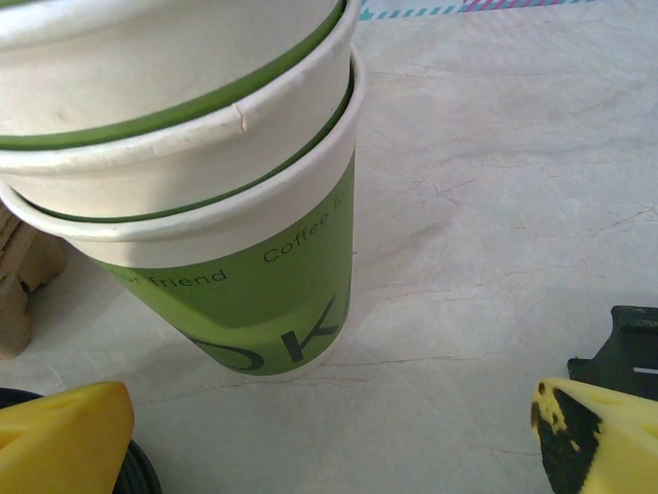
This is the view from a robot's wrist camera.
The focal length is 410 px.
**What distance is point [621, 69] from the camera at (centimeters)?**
26.5 centimeters

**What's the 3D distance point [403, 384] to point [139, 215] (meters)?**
0.120 meters

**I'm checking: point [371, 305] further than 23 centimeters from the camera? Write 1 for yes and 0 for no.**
0

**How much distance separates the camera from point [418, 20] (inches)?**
13.7 inches

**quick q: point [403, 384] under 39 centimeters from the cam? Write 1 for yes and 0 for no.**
1

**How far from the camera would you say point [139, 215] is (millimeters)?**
73 millimeters

